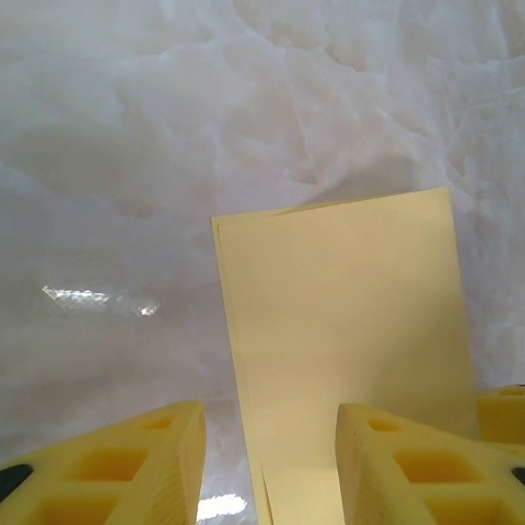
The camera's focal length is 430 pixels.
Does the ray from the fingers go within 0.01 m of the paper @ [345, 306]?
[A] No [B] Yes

[A]

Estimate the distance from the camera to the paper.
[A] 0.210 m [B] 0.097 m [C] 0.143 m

[C]

